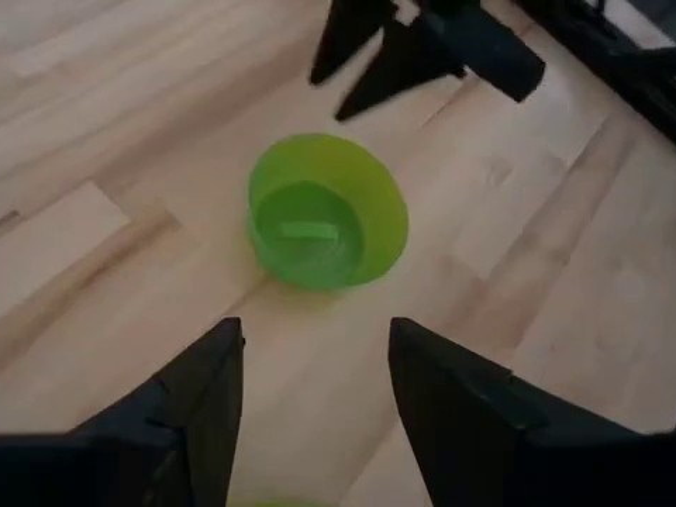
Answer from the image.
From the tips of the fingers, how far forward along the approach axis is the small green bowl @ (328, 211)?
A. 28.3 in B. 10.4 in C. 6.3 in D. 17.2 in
B
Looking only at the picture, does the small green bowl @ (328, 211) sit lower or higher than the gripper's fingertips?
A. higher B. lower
A
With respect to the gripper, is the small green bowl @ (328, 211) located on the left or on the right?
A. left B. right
B
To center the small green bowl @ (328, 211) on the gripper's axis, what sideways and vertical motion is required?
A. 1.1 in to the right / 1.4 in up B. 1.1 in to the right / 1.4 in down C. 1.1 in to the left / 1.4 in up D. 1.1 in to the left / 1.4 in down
B
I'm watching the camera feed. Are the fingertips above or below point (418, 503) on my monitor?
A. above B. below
A
